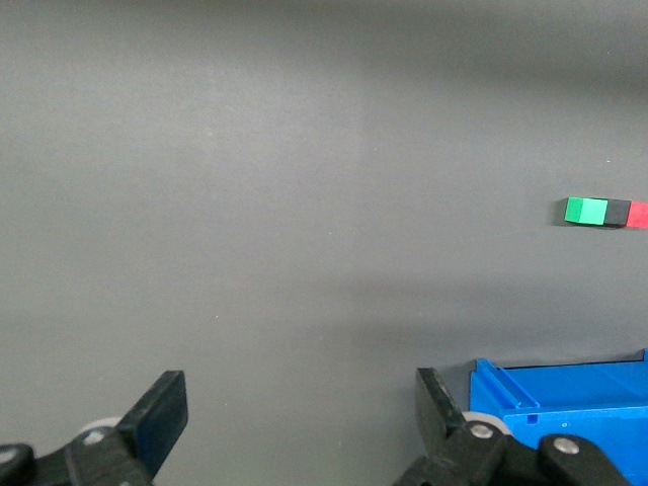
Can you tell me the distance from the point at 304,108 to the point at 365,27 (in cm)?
13.7

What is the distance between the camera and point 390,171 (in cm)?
56.5

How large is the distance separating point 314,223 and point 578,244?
1.319 ft

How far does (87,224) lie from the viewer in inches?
22.10

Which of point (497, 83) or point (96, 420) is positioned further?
point (96, 420)

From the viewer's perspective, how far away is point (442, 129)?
55.9cm

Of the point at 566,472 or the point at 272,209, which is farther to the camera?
the point at 272,209

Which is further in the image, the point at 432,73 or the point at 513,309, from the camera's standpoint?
the point at 513,309

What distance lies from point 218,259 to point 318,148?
21.7 cm

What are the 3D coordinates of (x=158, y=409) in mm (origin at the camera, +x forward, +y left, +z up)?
(126, 55, -53)

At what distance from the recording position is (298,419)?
2.029 ft

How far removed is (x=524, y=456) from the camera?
4.01 inches

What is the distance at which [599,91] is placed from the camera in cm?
55.9

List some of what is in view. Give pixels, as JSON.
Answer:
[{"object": "cut-off red cube", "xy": [638, 215]}]

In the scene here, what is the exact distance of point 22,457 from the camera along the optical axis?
97 millimetres

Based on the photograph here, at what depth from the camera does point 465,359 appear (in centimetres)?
61.3

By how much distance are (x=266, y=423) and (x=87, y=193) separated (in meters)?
0.44

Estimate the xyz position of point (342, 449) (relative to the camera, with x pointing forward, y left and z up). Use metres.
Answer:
(0.629, -0.025, -0.325)
